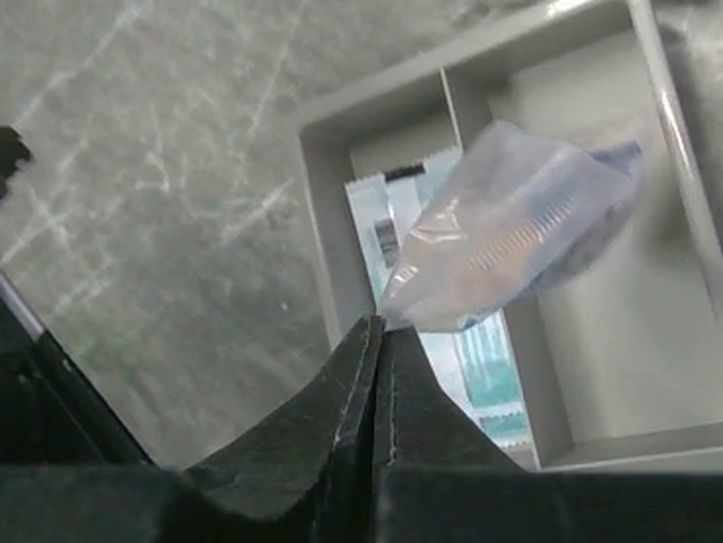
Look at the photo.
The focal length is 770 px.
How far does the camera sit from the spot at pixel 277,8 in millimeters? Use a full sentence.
Relative to the camera, the spot at pixel 277,8 sits at a depth of 346 mm.
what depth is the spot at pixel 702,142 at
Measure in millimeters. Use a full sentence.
The camera sees the spot at pixel 702,142 at a depth of 249 mm.
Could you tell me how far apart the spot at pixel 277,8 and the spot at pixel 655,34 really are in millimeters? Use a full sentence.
The distance of the spot at pixel 277,8 from the spot at pixel 655,34 is about 181 mm.
